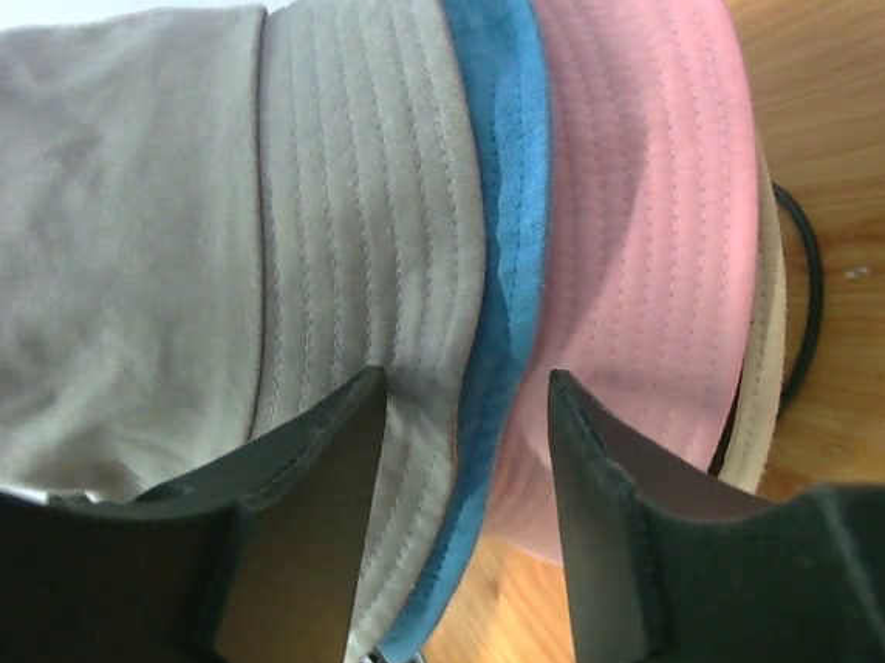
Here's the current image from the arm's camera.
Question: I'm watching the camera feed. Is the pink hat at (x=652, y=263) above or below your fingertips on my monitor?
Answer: Above.

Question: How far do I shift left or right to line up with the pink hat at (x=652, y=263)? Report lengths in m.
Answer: Right: 0.044 metres.

